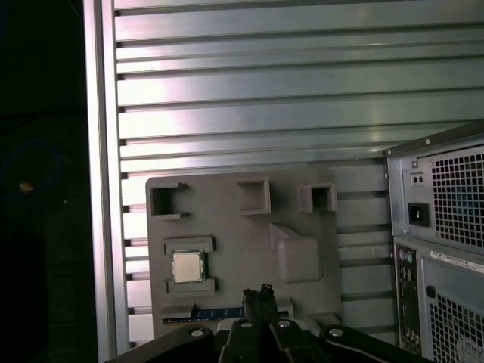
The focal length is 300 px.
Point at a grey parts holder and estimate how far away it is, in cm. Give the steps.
Position in the image: (247, 236)
Endpoints: (150, 257), (335, 244)
Span in the image = sqrt((335 - 150)**2 + (257 - 244)**2) = 185 px
True span ~ 21.6 cm
Distance from the camera = focal length * true span / span in the image = 300 * 21.6 / 185 = 35.0 cm
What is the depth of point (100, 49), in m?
0.36
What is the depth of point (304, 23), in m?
0.36
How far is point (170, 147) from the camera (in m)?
0.36
